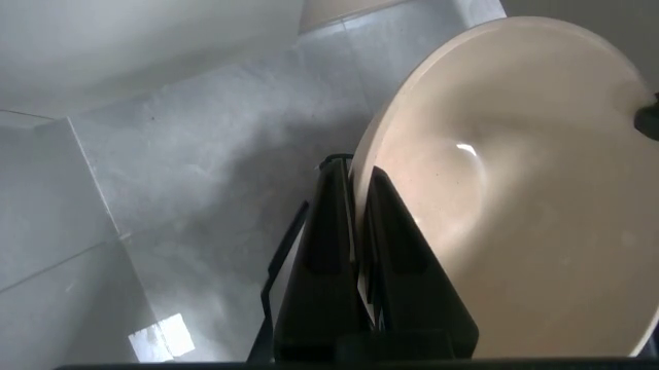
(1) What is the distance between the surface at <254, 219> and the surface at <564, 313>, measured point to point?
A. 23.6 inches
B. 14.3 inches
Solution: A
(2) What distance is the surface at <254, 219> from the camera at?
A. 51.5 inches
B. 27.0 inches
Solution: B
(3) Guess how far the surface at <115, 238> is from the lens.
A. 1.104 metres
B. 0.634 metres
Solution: B
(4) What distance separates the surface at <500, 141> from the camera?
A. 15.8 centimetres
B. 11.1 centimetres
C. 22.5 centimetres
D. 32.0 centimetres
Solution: A
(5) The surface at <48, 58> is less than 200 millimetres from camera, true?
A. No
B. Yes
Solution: A
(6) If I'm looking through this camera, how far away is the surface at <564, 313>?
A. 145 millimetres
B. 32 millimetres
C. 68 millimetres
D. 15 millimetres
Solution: A
